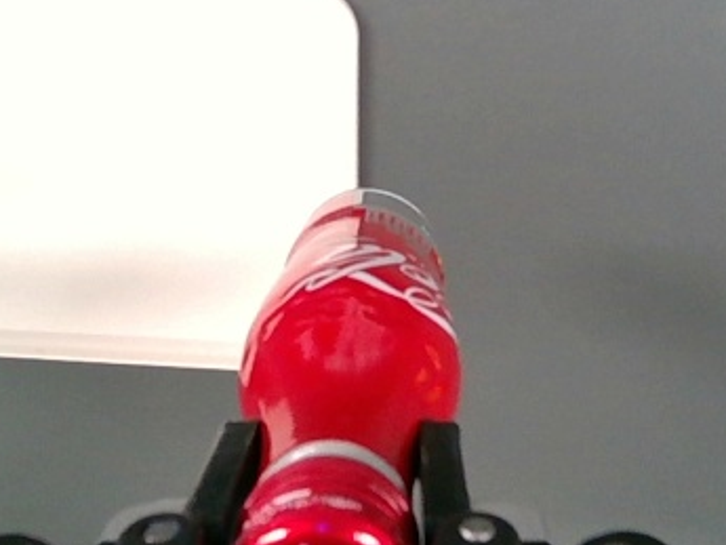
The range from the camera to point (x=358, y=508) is 5 inches.
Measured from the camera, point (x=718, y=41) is 20 inches away.
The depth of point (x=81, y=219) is 23 inches.
